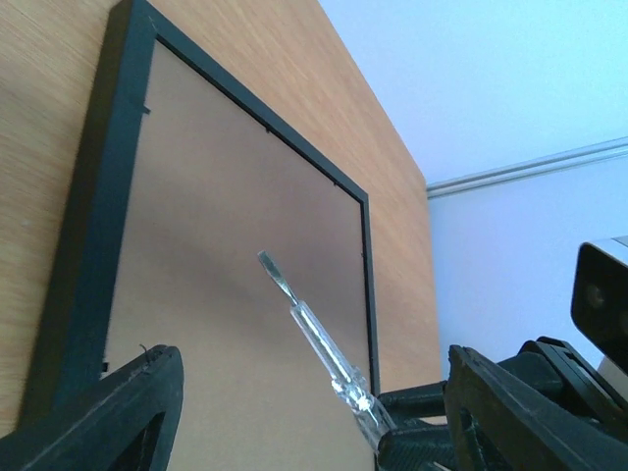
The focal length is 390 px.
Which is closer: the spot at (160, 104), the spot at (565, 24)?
the spot at (160, 104)

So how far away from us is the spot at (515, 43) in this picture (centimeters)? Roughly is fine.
~59 cm

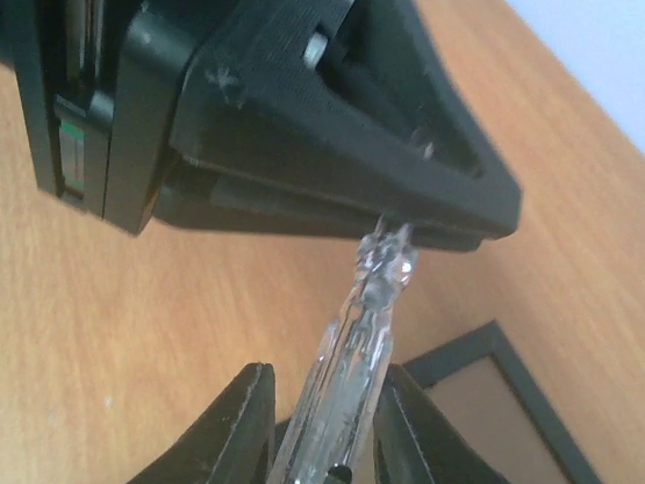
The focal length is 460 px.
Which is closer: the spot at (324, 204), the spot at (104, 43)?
the spot at (104, 43)

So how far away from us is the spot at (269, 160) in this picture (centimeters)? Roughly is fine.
~8 cm

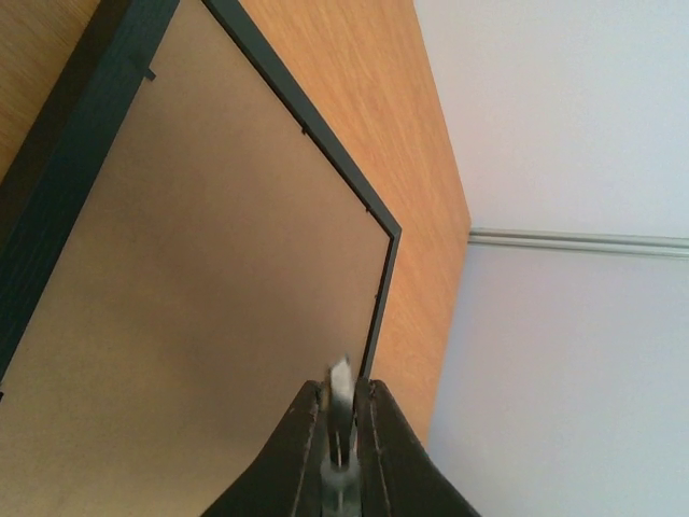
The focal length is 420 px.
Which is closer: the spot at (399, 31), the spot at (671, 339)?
the spot at (399, 31)

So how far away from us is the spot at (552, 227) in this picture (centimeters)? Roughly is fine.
~84 cm

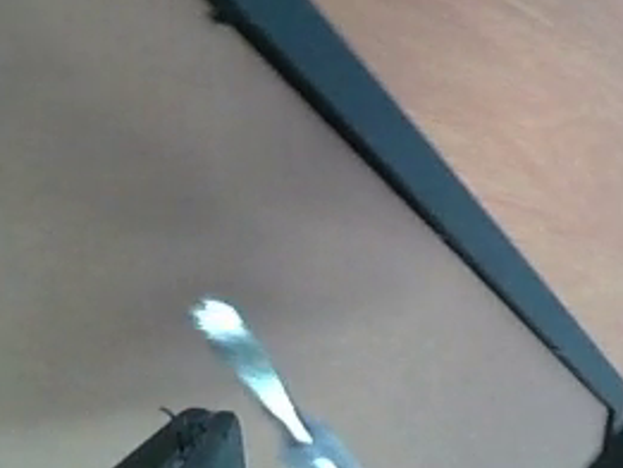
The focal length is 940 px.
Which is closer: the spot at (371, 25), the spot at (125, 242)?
the spot at (125, 242)

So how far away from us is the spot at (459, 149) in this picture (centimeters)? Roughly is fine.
~35 cm

